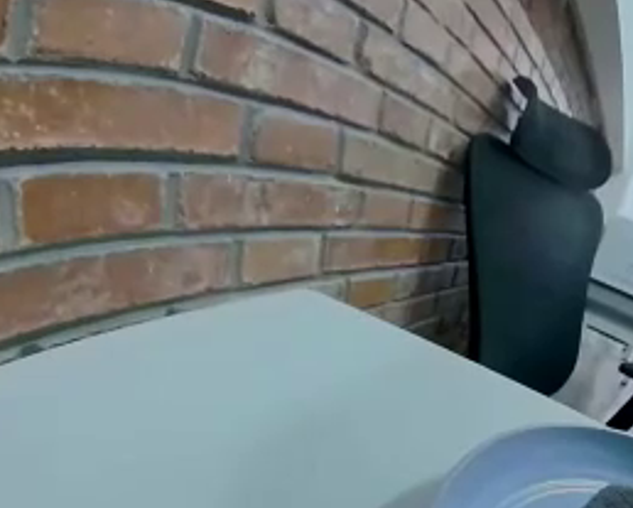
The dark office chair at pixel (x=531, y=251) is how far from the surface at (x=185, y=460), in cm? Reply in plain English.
The dark office chair at pixel (x=531, y=251) lies at a distance from the surface at (x=185, y=460) of about 74.2 centimeters.
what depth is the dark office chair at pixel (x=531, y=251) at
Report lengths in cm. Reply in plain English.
From the lens, the dark office chair at pixel (x=531, y=251) is about 70.4 centimeters away.
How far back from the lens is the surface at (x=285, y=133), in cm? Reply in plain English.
The surface at (x=285, y=133) sits 39.3 centimeters from the camera.
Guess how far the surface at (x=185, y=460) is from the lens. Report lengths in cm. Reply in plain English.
Along the camera's viewing axis, the surface at (x=185, y=460) is 17.9 centimeters out.
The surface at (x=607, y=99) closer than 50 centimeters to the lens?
No.
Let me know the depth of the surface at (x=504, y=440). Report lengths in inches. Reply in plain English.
The surface at (x=504, y=440) sits 5.7 inches from the camera.
